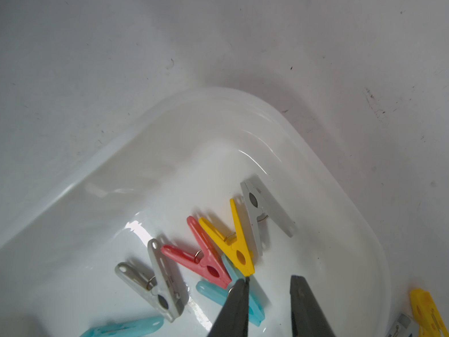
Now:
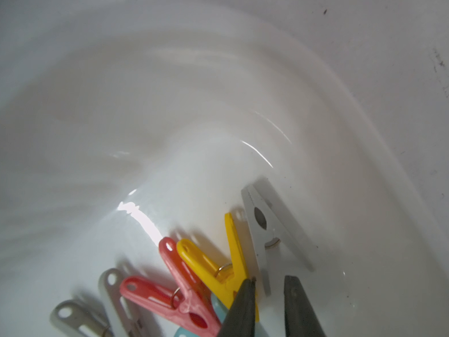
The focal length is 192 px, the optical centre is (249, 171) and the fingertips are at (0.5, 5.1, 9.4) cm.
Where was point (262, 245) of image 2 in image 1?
[255, 218]
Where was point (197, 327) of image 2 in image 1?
[212, 276]
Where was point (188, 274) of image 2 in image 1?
[206, 239]
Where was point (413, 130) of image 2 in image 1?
[356, 140]
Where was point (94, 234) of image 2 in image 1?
[142, 215]
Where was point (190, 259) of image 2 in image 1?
[206, 228]
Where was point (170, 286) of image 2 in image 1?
[191, 252]
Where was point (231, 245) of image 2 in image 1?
[233, 218]
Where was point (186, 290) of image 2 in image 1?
[205, 250]
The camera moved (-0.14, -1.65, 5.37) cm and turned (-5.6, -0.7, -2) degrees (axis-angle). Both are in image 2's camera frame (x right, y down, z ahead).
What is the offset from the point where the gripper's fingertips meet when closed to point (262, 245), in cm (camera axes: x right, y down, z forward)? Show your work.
In image 1: (255, 218)
Lens distortion: small
With the camera's turn undone = (255, 218) rotated by (5.6, 0.7, 2) degrees = (256, 199)
Shift in y = 199 − 245 = -46 px
Pixels from centre = 199 − 171 = 28 px
Depth = (focal length × move down − pixels from centre × move ahead) / shift = (192 × (-1.65) − 28 × 5.37) / (-46) = (-316.8 − 150.36) / (-46) = -467.16 / (-46) = 10.2 cm
Right of the camera ≈ 0.7 cm
Down from the camera ≈ 3.6 cm
From the fingertips = (right, down, depth) − fingertips = (0.7, 3.6, 10.2) − (0.5, 5.1, 9.4) = (0.2, -1.5, 0.8) cm
Between the fingers? maybe
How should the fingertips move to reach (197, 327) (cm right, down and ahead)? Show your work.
In image 1: (212, 276)
Lens distortion: small
With the camera's turn undone = (212, 276) rotated by (5.6, 0.7, 2) degrees = (213, 251)
Shift in y = 251 − 327 = -76 px
Pixels from centre = 251 − 171 = 80 px
Depth = (focal length × move down − pixels from centre × move ahead) / shift = (192 × (-1.65) − 80 × 5.37) / (-76) = (-316.8 − 429.6) / (-76) = -746.4 / (-76) = 9.8 cm
Right of the camera ≈ -2.7 cm
Down from the camera ≈ 7.5 cm
From the fingertips = (right, down, depth) − fingertips = (-2.7, 7.5, 9.8) − (0.5, 5.1, 9.4) = (-3.2, 2.4, 0.4) cm
Between the fingers? no
